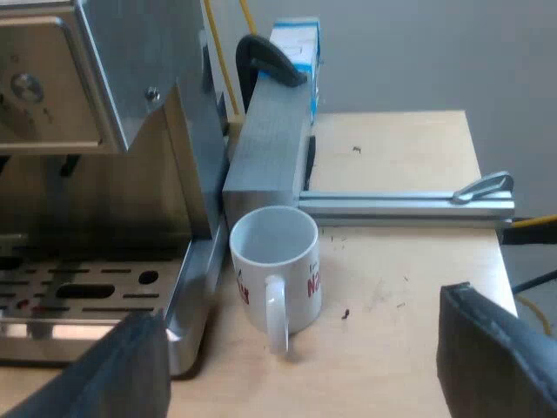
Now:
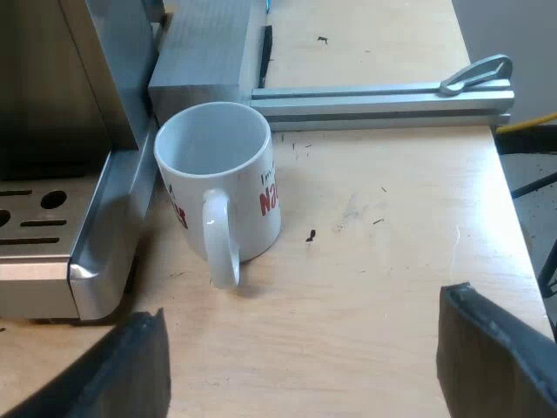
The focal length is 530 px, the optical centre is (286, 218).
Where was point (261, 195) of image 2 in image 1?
[308, 280]
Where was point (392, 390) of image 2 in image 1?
out of view
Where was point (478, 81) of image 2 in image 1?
[485, 193]
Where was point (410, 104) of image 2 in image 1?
[428, 210]
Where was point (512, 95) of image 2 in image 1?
[512, 205]
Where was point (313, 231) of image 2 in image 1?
[347, 310]
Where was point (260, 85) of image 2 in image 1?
[305, 187]
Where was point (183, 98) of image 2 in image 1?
[248, 200]
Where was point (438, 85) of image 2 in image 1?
[451, 195]
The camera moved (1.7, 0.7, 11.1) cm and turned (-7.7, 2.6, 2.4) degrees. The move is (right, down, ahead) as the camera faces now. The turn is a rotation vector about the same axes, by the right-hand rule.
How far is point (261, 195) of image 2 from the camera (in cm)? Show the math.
Match in image 1: (308, 280)
Lens distortion: small
With the camera's turn undone = (308, 280) rotated by (7.7, -2.6, -2.4) degrees = (285, 208)
Shift in x = 285 - 261 = 24 px
Pixels from centre = 285 - 286 = -1 px
Depth = (focal length * move right - pixels from centre * move ahead) / shift = (530 * 1.7 - (-1) * 11.1) / 24 = (901 - (-11.1)) / 24 = 912.1 / 24 = 38.0 cm
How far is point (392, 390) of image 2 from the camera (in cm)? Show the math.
Match in image 1: out of view, so can't triangulate
Depth by eye ~ 33.7 cm
